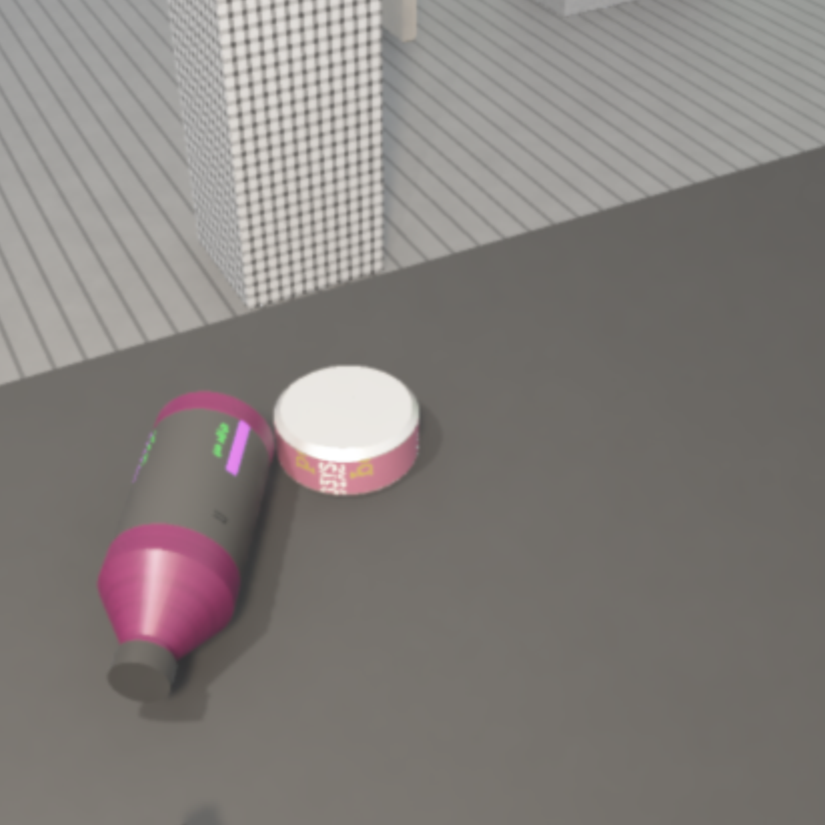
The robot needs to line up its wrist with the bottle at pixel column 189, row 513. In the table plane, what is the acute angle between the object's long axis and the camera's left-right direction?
85 deg

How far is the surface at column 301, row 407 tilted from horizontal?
0 deg

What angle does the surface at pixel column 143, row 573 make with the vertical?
56 deg

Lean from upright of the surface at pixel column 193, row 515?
69 deg

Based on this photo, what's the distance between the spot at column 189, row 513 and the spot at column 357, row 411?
15 centimeters

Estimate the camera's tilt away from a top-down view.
50 deg

